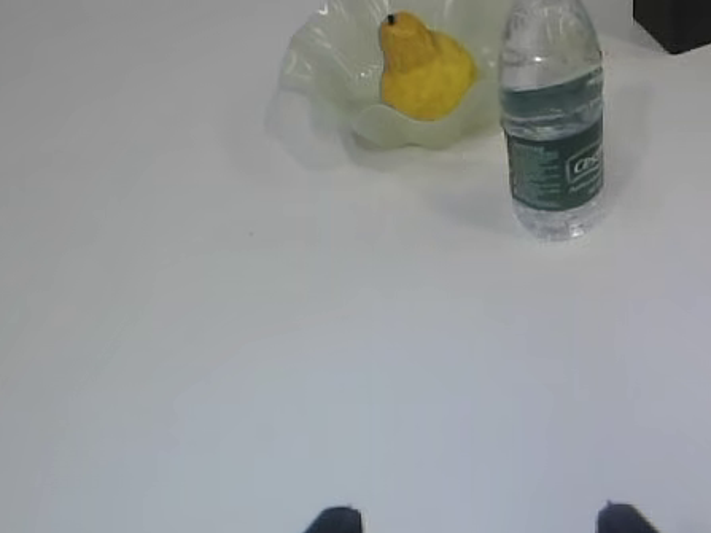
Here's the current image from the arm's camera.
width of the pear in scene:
67 mm
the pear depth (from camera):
560 mm
